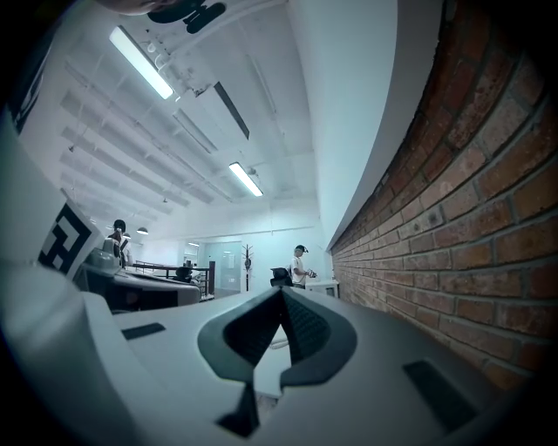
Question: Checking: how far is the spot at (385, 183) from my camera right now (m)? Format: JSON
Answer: {"estimate_m": 0.48}

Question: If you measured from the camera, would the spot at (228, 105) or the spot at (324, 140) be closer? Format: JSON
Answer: {"estimate": "spot at (324, 140)"}

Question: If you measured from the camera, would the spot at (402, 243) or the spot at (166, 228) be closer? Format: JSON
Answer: {"estimate": "spot at (402, 243)"}

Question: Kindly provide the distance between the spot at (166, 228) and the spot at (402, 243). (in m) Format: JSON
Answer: {"estimate_m": 7.49}

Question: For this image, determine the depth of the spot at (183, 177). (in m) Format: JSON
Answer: {"estimate_m": 3.29}

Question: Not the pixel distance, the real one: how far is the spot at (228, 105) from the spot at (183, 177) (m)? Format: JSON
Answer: {"estimate_m": 3.03}

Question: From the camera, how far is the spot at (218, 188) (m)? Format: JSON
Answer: {"estimate_m": 3.78}

